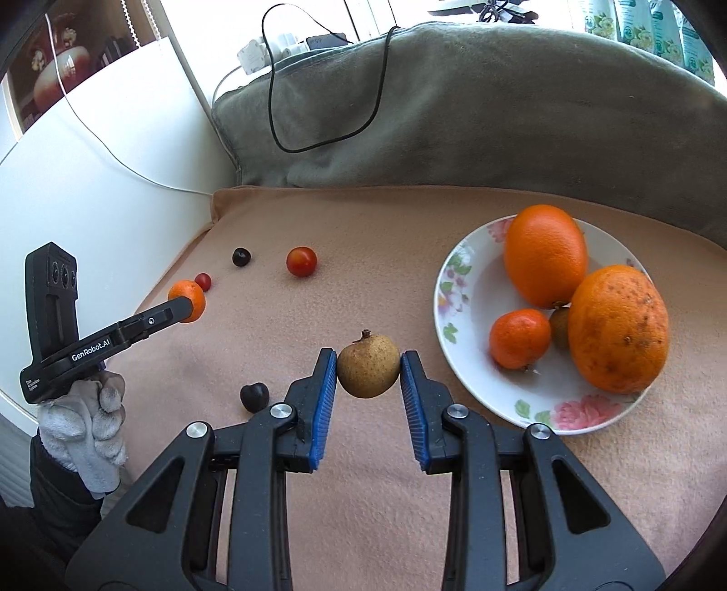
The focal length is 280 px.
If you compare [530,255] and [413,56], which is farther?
[413,56]

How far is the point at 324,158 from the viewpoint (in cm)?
34.1

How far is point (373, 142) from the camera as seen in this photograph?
0.914 ft

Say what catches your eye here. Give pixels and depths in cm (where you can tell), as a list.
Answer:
- small round brown fruit (368, 366): 11.1 cm
- small tangerine (519, 339): 14.0 cm
- plate (459, 291): 19.3 cm
- brownish fruit (560, 325): 14.5 cm
- pale knitted glove (91, 418)

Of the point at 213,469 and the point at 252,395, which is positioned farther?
the point at 252,395

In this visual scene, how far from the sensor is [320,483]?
0.15m

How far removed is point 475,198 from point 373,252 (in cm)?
12.4

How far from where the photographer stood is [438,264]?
24.3 cm

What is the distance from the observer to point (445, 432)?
7.1cm

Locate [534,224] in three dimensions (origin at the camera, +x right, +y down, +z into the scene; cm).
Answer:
(11.1, -4.1, 15.8)

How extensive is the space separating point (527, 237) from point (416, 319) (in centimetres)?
10.4

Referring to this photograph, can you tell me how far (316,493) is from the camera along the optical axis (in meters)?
0.14

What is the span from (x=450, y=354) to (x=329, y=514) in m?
0.13

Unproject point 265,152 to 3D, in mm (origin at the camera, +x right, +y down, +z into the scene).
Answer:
(-163, -219, 397)

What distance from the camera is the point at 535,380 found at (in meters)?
0.14

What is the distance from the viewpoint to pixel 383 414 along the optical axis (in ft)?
0.56

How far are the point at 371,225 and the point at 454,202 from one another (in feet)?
0.31

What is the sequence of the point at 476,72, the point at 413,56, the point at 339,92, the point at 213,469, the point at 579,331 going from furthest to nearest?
1. the point at 339,92
2. the point at 413,56
3. the point at 476,72
4. the point at 579,331
5. the point at 213,469
